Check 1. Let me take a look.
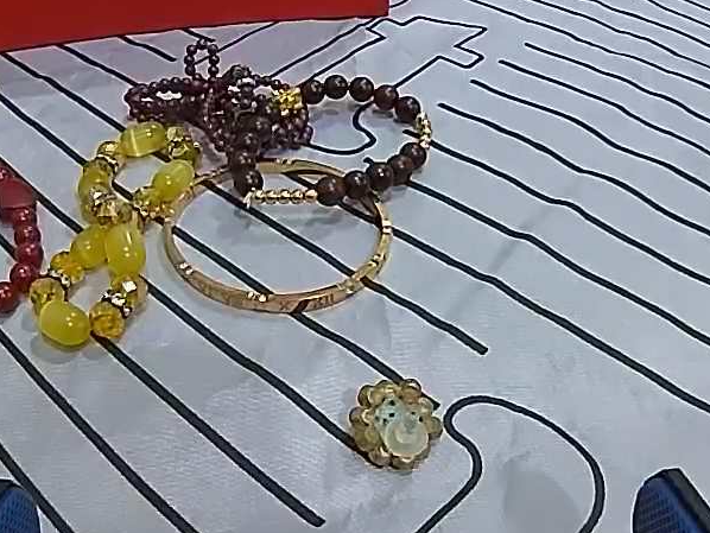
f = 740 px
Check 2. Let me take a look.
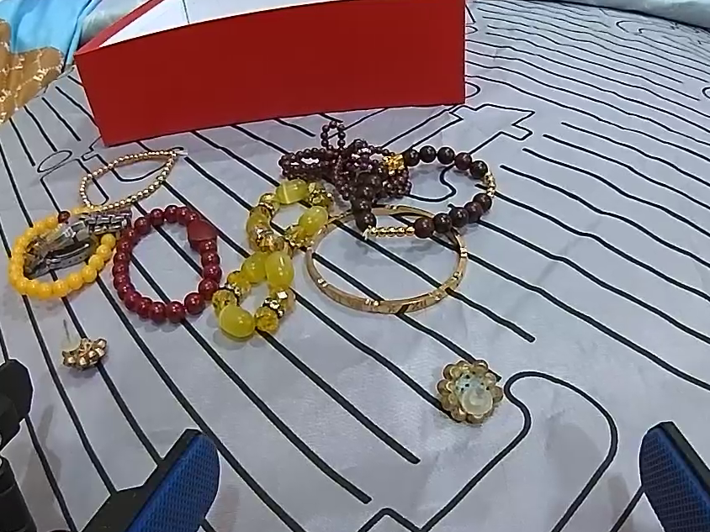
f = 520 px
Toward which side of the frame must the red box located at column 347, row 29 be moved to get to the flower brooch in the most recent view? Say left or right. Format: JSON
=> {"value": "right"}
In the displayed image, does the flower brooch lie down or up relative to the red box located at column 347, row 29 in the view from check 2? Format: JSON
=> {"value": "down"}
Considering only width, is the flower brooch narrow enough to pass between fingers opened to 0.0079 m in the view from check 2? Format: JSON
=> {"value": false}
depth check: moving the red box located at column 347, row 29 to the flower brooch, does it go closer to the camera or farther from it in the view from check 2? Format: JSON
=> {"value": "closer"}
